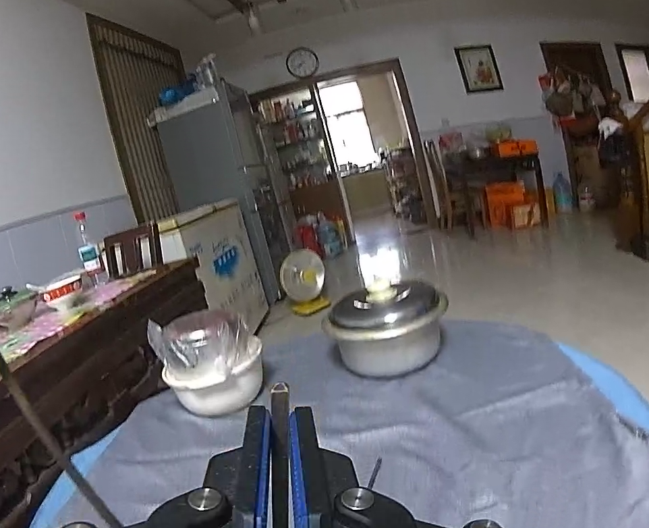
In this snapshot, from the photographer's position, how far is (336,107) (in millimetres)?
4900

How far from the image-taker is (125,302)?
80.5cm

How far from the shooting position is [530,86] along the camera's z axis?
167.91 inches

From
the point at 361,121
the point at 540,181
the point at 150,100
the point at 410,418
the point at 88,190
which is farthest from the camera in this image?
the point at 361,121

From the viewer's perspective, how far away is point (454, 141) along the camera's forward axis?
14.739 feet

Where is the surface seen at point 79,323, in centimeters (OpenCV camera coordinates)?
(-46.1, 10.4, 68.1)

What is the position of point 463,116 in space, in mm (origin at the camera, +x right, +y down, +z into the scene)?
(1657, -1744, 4478)

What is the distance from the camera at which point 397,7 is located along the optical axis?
4.21m

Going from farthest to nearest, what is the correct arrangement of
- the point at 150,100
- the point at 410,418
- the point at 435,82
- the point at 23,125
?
the point at 435,82 → the point at 150,100 → the point at 23,125 → the point at 410,418

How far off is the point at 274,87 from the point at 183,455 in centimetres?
477.3

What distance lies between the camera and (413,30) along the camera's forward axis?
428.6 cm

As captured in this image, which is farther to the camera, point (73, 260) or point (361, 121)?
point (361, 121)

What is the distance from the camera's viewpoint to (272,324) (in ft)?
9.16

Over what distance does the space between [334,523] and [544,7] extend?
579.4 centimetres

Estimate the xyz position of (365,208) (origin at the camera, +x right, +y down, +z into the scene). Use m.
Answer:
(0.544, -0.716, 5.360)

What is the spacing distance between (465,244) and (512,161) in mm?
1058

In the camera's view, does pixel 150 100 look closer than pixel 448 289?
No

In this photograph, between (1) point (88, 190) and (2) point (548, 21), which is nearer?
(1) point (88, 190)

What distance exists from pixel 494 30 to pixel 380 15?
4.513 ft

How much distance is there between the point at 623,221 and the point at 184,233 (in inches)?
126.63

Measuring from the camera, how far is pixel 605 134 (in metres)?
2.42

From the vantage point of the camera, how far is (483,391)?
0.56 meters

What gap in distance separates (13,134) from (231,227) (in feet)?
4.86
